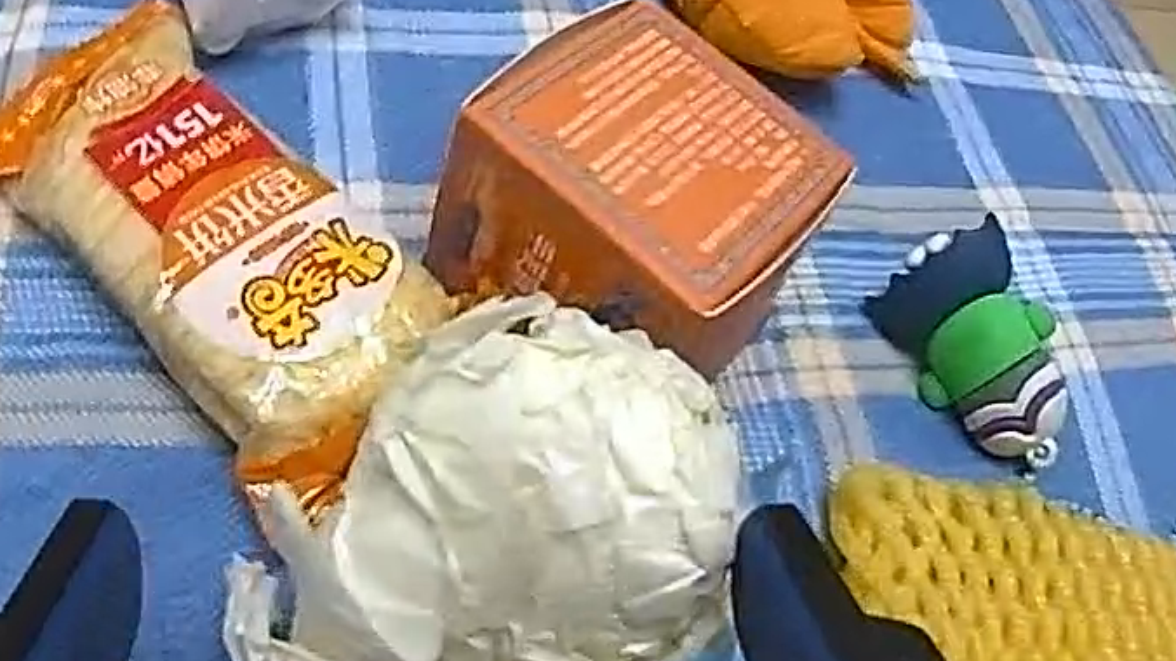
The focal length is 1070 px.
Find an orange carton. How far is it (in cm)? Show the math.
Pixel: (630, 178)
Endpoints: (469, 97), (778, 283)
Apparent span = √((778 − 469)² + (283 − 97)²) = 361 px
Actual span ≈ 5.1 cm
Depth = focal length × actual span ÷ apparent span = 1070 × 5.1 ÷ 361 = 15.1 cm
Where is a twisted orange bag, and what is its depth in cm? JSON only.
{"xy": [804, 4], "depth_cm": 22.0}
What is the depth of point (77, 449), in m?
0.157
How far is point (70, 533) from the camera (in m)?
0.105
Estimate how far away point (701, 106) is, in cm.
16.0
